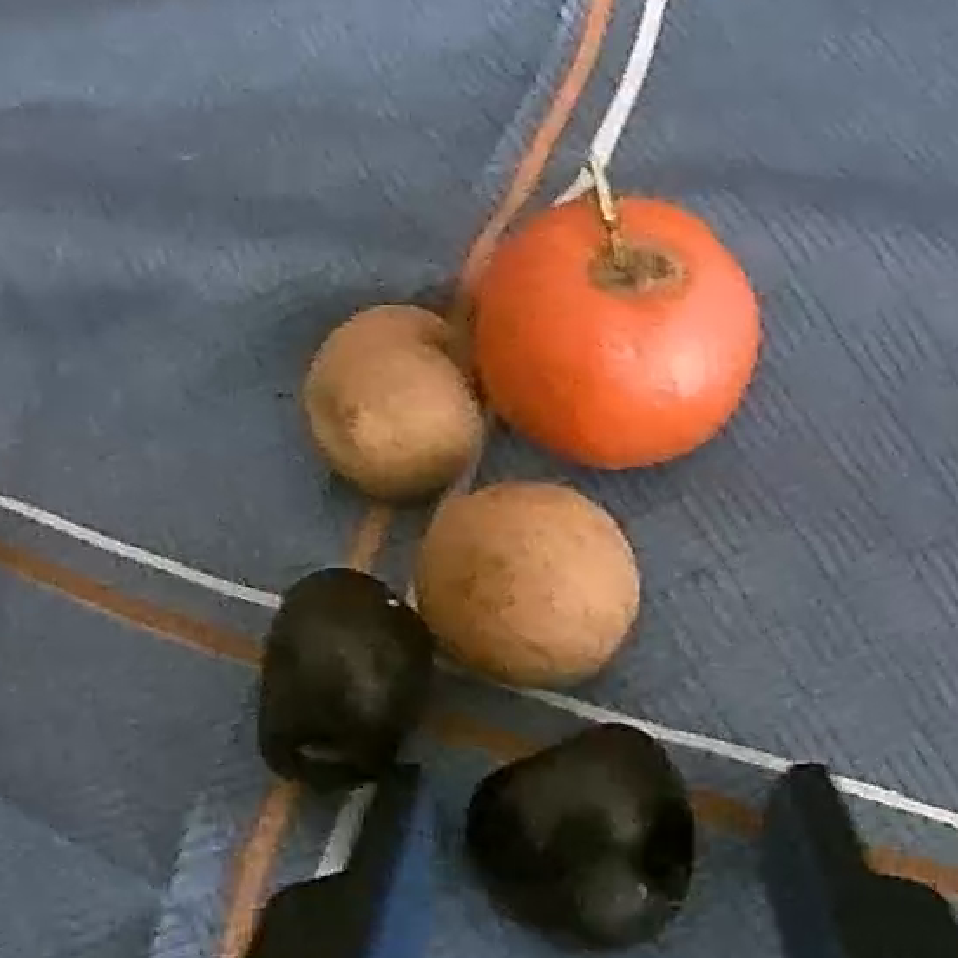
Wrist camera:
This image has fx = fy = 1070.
[request] Measure the width of the dark fruit near x=583, y=828 from the image. [cm]
[reply] approx. 2.5 centimetres
